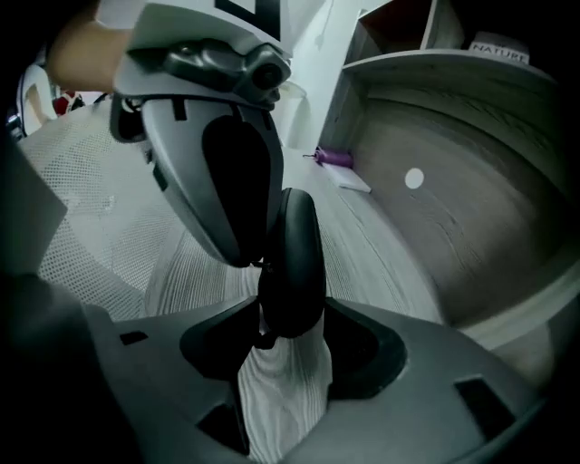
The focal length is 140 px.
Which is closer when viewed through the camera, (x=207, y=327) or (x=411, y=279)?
(x=207, y=327)

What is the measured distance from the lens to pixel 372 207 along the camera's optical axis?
323 millimetres

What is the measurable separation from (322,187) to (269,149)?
0.259 metres

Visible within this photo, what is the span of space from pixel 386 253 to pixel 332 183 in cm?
23.0

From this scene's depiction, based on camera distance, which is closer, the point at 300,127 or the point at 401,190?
the point at 401,190

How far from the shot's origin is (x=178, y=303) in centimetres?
10.2

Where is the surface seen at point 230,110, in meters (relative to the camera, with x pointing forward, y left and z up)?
(0.061, 0.036, 0.072)

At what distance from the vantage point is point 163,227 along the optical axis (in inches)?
5.94

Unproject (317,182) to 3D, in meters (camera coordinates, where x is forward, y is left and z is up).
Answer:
(0.339, -0.069, 0.128)

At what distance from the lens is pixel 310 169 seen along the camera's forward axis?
1.279 feet

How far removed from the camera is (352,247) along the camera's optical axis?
0.206 m

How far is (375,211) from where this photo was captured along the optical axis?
0.313 metres

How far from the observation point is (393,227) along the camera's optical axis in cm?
28.6

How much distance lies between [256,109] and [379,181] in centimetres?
39.8

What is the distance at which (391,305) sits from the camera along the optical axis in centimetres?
14.7

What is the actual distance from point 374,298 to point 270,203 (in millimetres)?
172

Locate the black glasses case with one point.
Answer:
(292, 258)

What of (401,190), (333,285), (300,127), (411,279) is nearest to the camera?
(333,285)
